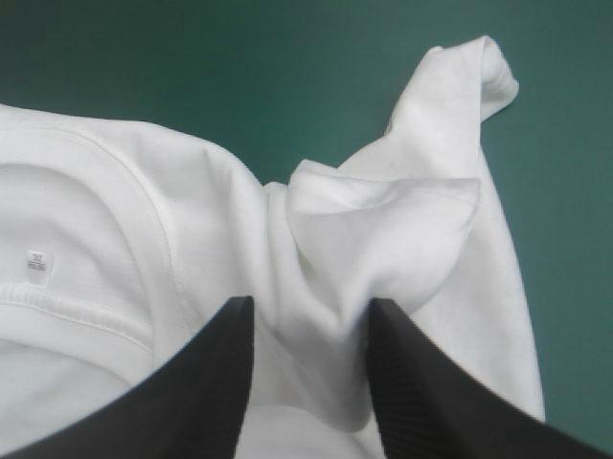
What's the depth to the point at column 416, row 206? Answer in a sentence.

The point at column 416, row 206 lies at roughly 13.4 cm from the camera.

How far is the point at column 257, row 21 located from the point at column 57, row 377? Answer in a sentence.

The Euclidean distance from the point at column 257, row 21 to the point at column 57, row 377 measures 20.3 cm.

Given the point at column 426, row 120 and the point at column 257, row 21, return the one closer to the camera. Answer in a sentence.

Checking the point at column 426, row 120 against the point at column 257, row 21, the one with less depth is the point at column 426, row 120.

Would you say the point at column 315, row 251 or the point at column 57, row 377 is farther from the camera? Answer in a sentence.

Comparing the point at column 57, row 377 and the point at column 315, row 251, the more distant object is the point at column 57, row 377.

For the point at column 339, row 326 and the point at column 278, row 431, which is farther from the camera? Answer in a sentence.

Of the point at column 339, row 326 and the point at column 278, row 431, the more distant from the viewpoint is the point at column 278, row 431.

distance from the point at column 278, row 431 to the point at column 416, row 206? Answer in a sentence.

The segment joining the point at column 278, row 431 and the point at column 416, row 206 has a length of 12.7 cm.

